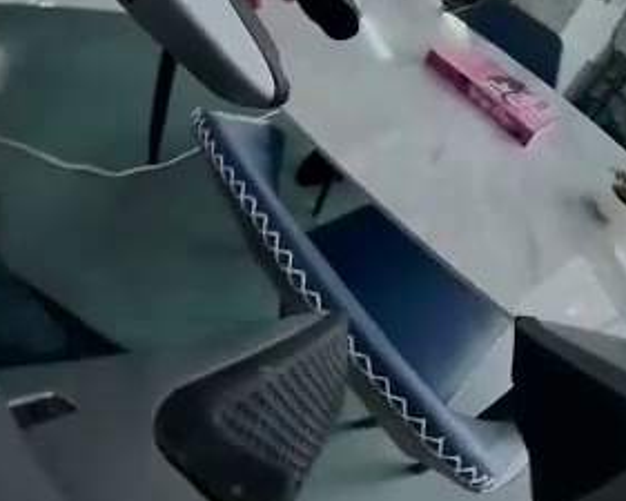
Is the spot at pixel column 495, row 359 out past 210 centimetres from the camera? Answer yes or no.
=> No
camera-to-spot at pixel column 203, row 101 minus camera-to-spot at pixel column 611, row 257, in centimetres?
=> Approx. 109.7 centimetres
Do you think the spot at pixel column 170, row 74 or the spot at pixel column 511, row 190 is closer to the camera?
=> The spot at pixel column 511, row 190
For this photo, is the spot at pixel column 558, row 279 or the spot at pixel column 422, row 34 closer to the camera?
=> The spot at pixel column 558, row 279
